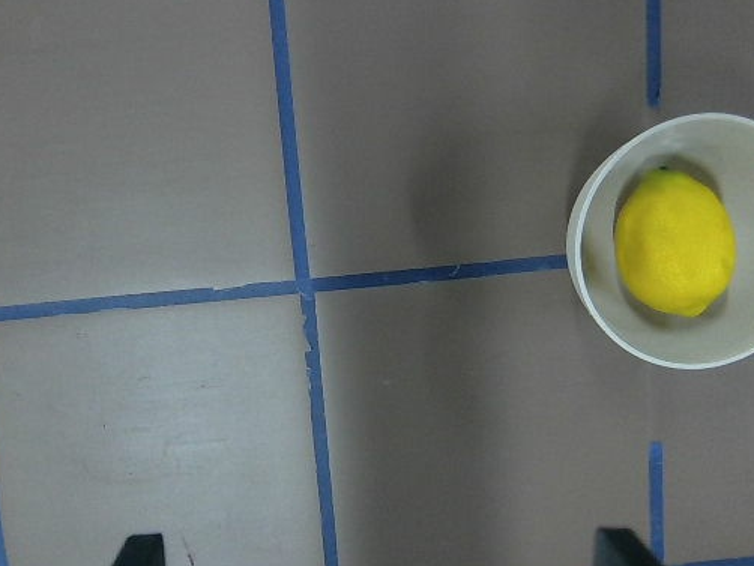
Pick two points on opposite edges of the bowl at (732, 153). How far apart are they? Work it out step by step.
Real size ≈ 14.8 cm
Opposite edges: (681, 117), (681, 368)
Apparent size = 368 − 117 = 251 px
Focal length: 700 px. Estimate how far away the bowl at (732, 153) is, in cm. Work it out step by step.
Depth = focal length × real size / apparent size = 700 × 14.8 / 251 = 41.3 cm
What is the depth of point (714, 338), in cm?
43.7
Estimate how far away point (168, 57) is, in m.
0.45
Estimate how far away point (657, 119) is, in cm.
46.4
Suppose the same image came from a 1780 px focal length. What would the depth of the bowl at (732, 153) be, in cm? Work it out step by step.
Depth = focal length × real size / apparent size = 1780 × 14.8 / 251 = 105.0 cm
